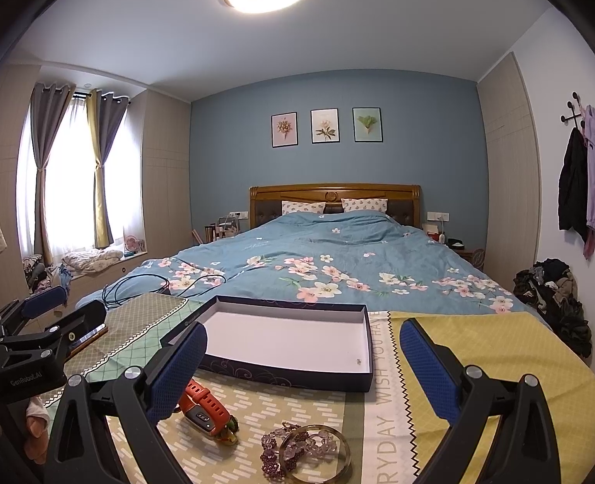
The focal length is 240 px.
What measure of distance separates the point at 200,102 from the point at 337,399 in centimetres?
345.6

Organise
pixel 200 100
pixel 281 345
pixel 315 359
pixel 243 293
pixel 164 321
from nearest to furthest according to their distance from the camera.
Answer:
pixel 315 359 < pixel 281 345 < pixel 164 321 < pixel 243 293 < pixel 200 100

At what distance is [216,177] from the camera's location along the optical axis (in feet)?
9.014

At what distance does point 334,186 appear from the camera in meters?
2.335

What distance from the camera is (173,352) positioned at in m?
0.076

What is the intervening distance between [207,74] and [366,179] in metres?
2.108

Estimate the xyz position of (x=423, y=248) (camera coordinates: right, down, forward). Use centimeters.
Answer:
(74.4, 3.1, 126.9)

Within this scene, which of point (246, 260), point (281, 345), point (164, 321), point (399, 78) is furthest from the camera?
point (399, 78)

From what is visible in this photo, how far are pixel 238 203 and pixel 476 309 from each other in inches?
101.89

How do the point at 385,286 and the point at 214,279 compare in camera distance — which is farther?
the point at 214,279

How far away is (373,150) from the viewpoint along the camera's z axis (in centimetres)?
221.7

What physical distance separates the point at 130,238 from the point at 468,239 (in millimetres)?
3724

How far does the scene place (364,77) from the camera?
2.072m

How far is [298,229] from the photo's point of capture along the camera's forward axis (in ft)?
6.222

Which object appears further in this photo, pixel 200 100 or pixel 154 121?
pixel 200 100

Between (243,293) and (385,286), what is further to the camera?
(385,286)

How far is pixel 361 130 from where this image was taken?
2.210 m

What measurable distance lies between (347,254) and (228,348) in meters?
0.918

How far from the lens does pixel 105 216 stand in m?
1.902

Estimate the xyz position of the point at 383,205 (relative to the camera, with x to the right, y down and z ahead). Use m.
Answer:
(0.795, -0.346, 2.092)

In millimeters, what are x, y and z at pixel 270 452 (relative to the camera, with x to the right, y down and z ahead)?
(-26, 187, 151)

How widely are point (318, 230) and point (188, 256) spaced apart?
96.6 centimetres

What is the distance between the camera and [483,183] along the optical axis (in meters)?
1.922
